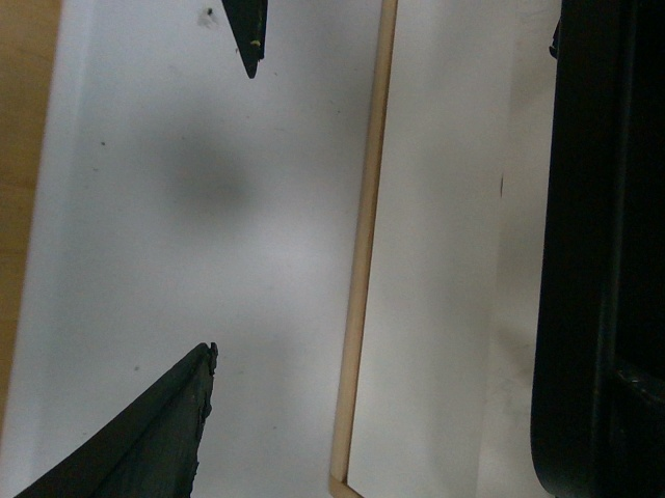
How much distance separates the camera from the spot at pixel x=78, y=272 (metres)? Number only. 0.187
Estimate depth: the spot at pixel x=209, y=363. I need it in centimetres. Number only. 10.1
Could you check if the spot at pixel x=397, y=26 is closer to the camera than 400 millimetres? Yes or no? yes
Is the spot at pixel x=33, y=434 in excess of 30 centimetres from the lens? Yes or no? no
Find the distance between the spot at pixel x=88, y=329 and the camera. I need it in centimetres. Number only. 19.0
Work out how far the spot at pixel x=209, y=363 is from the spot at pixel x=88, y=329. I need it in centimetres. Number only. 12.1
